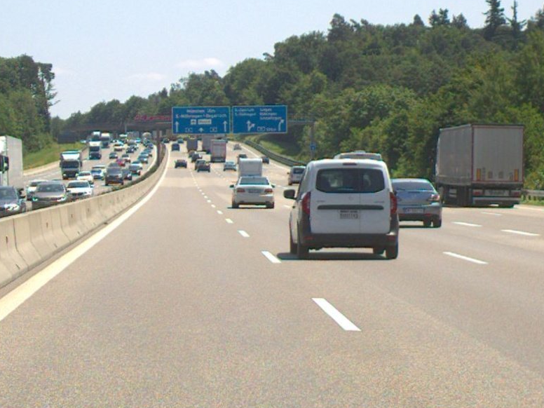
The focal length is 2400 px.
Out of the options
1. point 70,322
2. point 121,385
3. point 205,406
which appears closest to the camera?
point 205,406

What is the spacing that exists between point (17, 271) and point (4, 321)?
23.5ft

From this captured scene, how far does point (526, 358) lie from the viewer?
1975cm

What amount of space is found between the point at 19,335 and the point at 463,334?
416cm

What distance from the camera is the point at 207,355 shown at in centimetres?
1963

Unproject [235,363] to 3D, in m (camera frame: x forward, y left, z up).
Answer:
(18.82, 0.29, -1.24)

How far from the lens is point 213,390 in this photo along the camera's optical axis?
16.6m

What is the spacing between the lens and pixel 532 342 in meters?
21.4

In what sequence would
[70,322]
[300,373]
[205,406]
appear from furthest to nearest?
[70,322], [300,373], [205,406]

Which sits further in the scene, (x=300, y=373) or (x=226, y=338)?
(x=226, y=338)

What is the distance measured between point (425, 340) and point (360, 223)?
19.8 m

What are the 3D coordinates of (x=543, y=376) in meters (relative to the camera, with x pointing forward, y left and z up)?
(17.86, -2.01, -1.27)

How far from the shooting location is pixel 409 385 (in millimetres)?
17100

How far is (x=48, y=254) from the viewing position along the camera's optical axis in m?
36.5

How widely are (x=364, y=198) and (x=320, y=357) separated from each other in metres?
22.2

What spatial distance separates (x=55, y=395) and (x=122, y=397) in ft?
1.55

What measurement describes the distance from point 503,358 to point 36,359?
380 centimetres

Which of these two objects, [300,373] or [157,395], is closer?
[157,395]

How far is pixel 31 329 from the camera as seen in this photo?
2259 cm

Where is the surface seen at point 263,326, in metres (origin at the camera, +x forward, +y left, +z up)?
(23.34, 0.08, -1.18)

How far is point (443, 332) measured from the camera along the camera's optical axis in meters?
23.0

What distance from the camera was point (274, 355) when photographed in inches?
774

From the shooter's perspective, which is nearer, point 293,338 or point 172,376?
point 172,376
